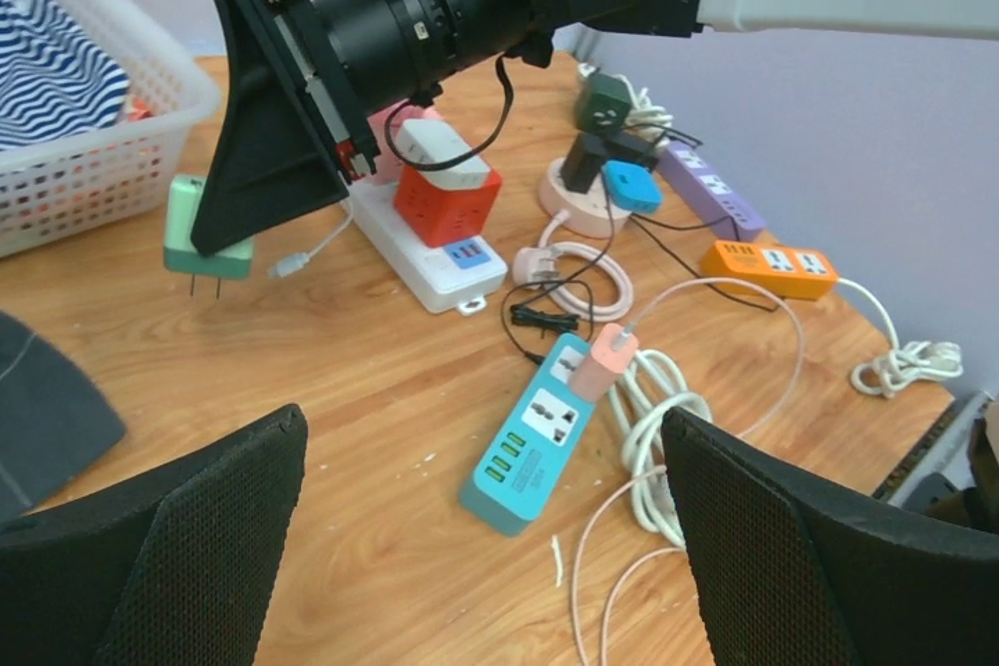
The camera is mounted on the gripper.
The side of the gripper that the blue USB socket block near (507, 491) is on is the right.
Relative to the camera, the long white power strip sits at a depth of 48.1 cm.
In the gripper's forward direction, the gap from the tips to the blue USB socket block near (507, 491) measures 8.5 cm.
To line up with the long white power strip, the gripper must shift left.
